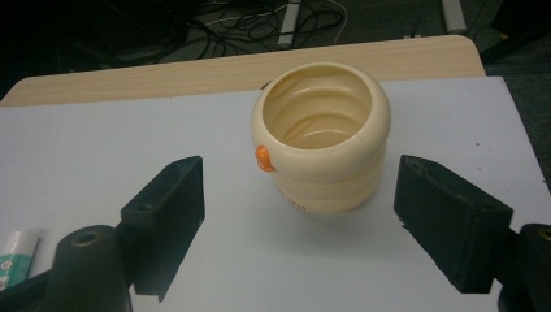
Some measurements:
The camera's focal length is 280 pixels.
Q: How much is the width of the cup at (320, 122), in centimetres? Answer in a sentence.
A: The width of the cup at (320, 122) is 9 centimetres.
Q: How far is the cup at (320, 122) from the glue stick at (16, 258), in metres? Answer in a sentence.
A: The cup at (320, 122) and the glue stick at (16, 258) sit about 0.34 metres from each other.
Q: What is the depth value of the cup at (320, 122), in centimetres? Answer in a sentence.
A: The cup at (320, 122) sits 27 centimetres from the camera.
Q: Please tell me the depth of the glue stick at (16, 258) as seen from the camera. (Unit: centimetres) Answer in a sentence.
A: The distance between the lens and the glue stick at (16, 258) is 29 centimetres.
